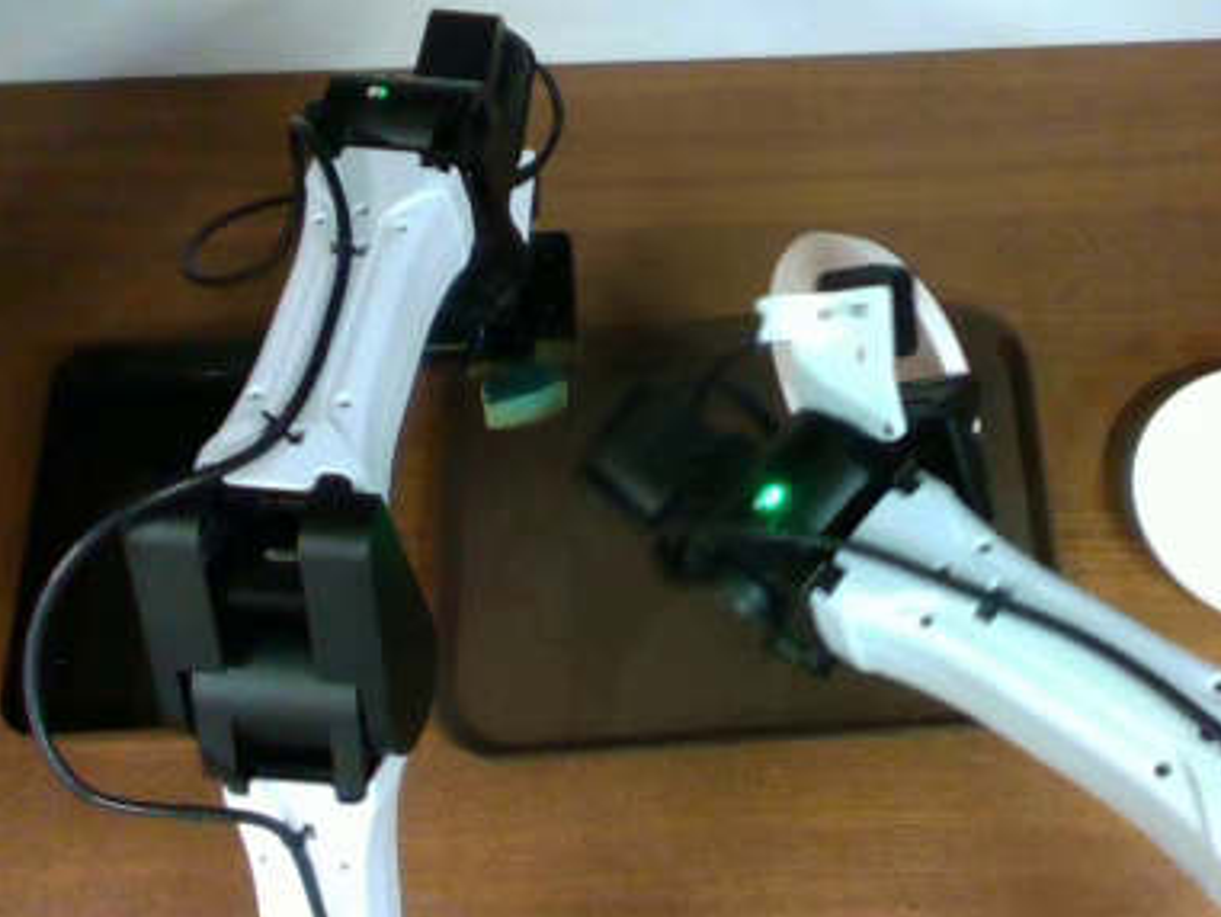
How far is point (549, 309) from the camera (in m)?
0.822
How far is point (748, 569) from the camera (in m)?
0.554
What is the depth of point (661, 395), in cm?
61.4
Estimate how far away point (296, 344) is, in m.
0.573
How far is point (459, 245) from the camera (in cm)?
65.3
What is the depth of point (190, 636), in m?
0.548
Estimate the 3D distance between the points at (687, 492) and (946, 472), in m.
0.132
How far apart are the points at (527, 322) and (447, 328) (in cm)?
4.5
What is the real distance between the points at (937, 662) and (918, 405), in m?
0.189
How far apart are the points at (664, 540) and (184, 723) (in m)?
0.204
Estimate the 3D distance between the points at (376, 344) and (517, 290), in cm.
22.4
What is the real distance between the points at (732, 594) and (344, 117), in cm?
28.8
